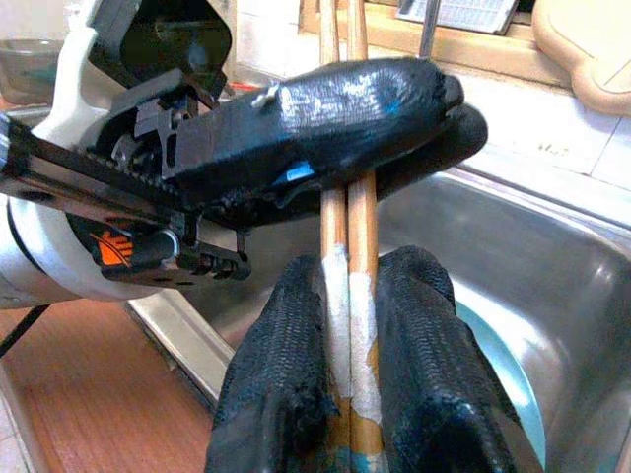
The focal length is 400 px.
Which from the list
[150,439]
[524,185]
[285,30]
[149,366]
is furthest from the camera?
[285,30]

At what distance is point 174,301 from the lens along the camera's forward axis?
0.274 meters

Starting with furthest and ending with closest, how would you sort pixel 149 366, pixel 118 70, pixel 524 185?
pixel 524 185
pixel 149 366
pixel 118 70

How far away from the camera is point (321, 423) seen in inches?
2.39

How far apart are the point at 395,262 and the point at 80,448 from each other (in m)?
0.186

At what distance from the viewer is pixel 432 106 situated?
7.9cm

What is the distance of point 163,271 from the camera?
11.1cm

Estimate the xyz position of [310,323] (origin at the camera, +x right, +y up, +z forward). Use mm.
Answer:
(-1, -16, 71)

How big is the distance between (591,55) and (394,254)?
47.6cm

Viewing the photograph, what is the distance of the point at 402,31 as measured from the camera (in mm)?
605

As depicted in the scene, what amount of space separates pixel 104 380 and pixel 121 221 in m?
0.158

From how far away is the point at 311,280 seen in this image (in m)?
0.086

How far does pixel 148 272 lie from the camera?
112 millimetres

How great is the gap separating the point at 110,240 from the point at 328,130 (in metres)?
0.073

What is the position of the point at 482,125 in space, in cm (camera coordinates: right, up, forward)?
(4.0, 2.6, 9.5)

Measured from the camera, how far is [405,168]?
0.107 metres

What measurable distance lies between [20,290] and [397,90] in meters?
0.144

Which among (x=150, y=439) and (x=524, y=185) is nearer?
(x=150, y=439)

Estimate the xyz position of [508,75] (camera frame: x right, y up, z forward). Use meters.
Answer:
(0.250, 0.205, 0.512)

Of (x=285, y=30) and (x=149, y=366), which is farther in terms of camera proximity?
(x=285, y=30)

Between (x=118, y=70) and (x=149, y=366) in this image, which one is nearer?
(x=118, y=70)

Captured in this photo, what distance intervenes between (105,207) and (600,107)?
0.510 m

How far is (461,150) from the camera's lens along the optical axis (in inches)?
3.92
